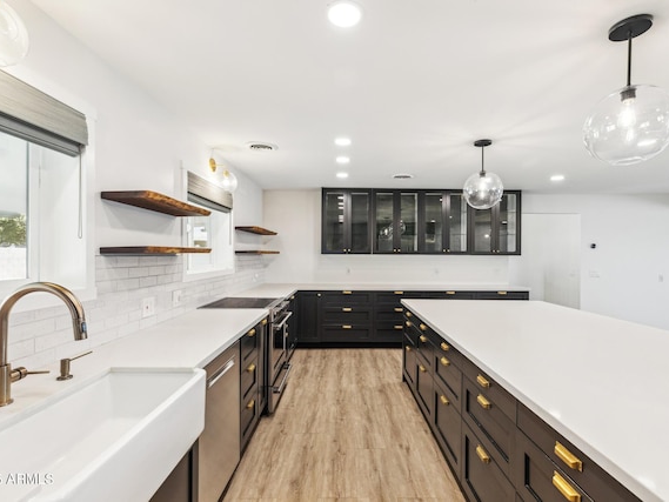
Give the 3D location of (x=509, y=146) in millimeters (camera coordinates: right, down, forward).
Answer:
(1672, -997, 3167)

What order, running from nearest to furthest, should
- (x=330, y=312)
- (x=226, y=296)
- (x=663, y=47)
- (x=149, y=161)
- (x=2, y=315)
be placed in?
(x=2, y=315) < (x=663, y=47) < (x=149, y=161) < (x=226, y=296) < (x=330, y=312)

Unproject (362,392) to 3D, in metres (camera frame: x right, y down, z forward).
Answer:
(0.28, 1.40, 3.35)

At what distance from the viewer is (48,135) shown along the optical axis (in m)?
1.55

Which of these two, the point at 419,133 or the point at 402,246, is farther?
the point at 402,246

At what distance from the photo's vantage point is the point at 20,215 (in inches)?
61.6

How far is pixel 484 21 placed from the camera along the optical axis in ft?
4.80

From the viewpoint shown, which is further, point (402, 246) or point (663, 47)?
point (402, 246)

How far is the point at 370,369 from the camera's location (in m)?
4.03

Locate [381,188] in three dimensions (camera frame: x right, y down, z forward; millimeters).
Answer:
(738, -969, 5235)

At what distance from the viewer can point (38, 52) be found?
4.93 feet

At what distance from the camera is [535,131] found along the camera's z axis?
2.78m

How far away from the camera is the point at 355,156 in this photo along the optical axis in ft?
11.9

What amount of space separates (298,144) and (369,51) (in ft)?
5.26

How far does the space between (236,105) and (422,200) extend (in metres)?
3.50

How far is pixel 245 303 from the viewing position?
126 inches

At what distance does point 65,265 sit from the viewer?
5.65 feet

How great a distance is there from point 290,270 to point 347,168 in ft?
7.21

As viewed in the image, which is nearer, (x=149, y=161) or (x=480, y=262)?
(x=149, y=161)

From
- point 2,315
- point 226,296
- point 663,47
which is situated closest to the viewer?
point 2,315

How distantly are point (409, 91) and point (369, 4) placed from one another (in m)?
0.82

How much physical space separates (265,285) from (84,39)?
155 inches

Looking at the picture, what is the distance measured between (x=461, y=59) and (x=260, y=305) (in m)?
2.45
